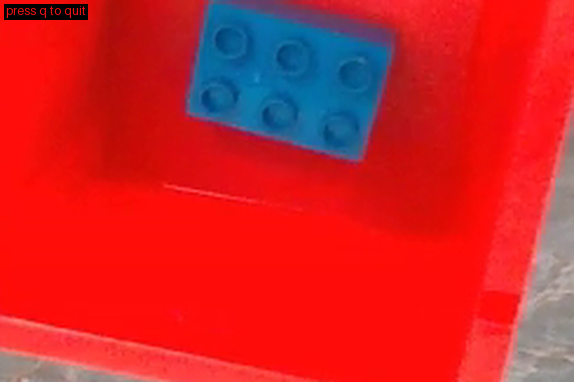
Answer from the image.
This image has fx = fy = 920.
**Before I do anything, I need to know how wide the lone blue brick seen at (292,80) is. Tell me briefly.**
For the lone blue brick seen at (292,80), the width is 33 millimetres.

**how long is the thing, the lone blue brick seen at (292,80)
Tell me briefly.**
The actual length of the lone blue brick seen at (292,80) is close to 48 millimetres.

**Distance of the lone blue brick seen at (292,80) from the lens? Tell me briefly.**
Along the camera's viewing axis, the lone blue brick seen at (292,80) is 233 millimetres out.

